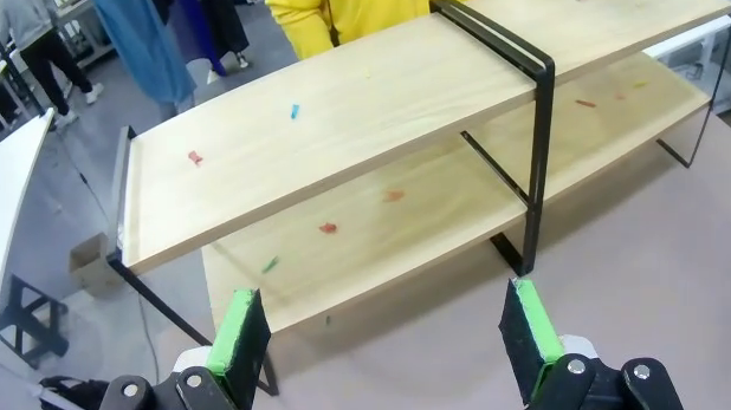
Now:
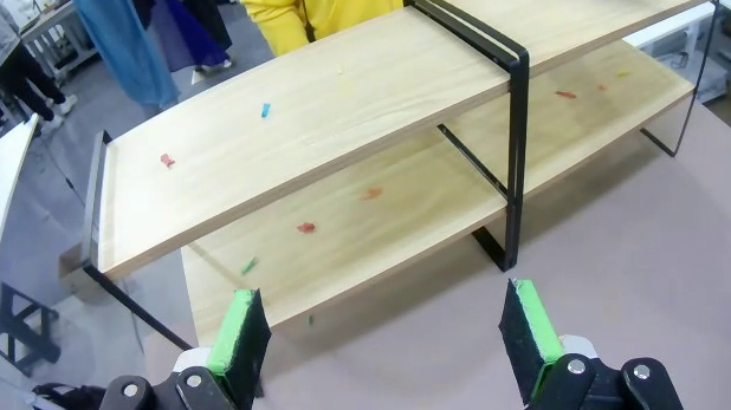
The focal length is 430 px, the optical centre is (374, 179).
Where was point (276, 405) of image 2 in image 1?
[288, 404]
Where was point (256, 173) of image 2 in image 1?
[285, 172]
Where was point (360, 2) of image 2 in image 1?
[382, 7]
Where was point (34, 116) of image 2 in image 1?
[50, 110]
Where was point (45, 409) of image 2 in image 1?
[52, 402]
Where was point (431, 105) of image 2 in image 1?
[458, 111]
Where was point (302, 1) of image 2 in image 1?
[327, 5]
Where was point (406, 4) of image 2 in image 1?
[432, 10]
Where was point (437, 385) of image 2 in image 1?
[452, 388]
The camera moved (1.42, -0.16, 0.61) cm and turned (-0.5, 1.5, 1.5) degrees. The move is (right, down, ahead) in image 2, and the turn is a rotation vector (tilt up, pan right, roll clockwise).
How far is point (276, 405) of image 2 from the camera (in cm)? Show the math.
In image 1: (288, 404)
Lens distortion: too large to triangulate
Depth by eye ≈ 53.2 cm
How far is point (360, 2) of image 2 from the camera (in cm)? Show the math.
In image 1: (382, 7)
Lens distortion: too large to triangulate
Depth by eye ≈ 79.8 cm
